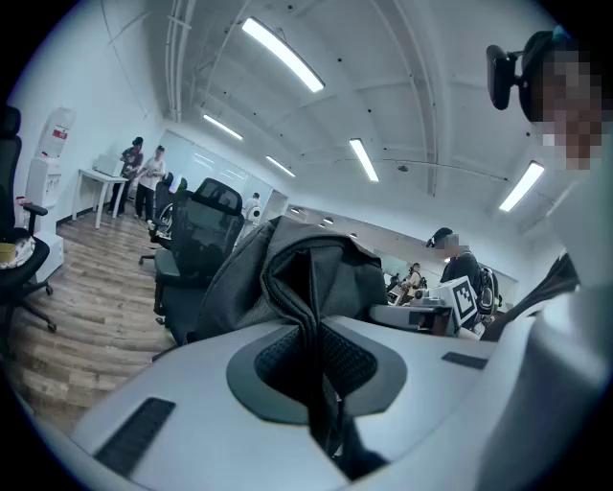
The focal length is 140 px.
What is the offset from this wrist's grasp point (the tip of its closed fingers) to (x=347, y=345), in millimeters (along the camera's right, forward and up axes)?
(15, -37, -6)

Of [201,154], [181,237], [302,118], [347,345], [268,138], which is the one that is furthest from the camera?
[268,138]

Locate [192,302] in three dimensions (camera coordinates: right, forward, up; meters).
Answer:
(-0.684, 0.692, -0.346)

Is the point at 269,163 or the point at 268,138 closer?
the point at 268,138

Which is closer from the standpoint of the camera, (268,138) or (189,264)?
(189,264)

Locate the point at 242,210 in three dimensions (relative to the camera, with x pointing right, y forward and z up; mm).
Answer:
(-1837, 3804, 953)

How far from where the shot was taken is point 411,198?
3377 millimetres

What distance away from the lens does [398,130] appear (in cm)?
215.0

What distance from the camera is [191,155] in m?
3.353

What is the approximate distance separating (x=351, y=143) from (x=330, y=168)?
9.142 ft

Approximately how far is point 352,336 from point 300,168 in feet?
21.289

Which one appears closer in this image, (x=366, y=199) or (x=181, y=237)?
(x=181, y=237)

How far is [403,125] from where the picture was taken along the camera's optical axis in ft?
6.424

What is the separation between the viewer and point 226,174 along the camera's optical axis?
4.348 meters

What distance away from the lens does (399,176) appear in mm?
3347

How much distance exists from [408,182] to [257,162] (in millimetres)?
5171

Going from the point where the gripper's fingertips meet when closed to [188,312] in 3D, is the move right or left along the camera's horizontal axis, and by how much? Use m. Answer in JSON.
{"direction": "left", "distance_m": 0.651}

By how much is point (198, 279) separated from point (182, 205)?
0.509m

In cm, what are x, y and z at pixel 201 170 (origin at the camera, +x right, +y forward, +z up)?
(-342.3, 373.0, 238.6)

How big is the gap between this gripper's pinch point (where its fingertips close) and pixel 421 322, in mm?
181

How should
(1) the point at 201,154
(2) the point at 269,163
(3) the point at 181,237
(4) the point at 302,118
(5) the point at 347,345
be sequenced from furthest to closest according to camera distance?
(2) the point at 269,163, (1) the point at 201,154, (4) the point at 302,118, (3) the point at 181,237, (5) the point at 347,345

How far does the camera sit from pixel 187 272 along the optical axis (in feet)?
2.564

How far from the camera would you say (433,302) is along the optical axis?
0.611 feet

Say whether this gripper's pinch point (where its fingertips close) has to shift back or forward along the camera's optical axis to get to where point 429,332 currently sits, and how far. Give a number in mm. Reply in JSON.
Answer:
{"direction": "forward", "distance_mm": 54}

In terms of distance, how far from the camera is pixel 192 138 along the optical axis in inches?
125.14

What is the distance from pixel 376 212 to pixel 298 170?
144.88 inches

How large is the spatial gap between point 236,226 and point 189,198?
0.401 metres
